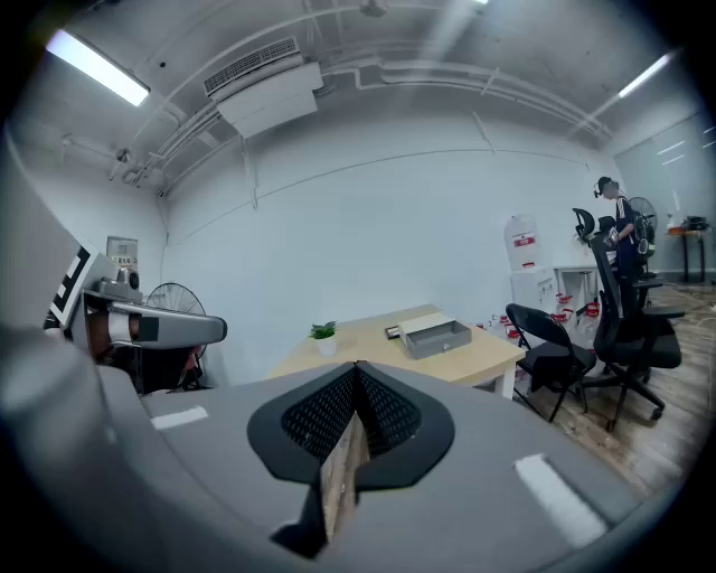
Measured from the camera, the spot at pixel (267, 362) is 5.1 ft away.
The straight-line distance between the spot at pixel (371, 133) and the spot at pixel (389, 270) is 4.6 ft.
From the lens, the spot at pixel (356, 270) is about 4.7 ft away.
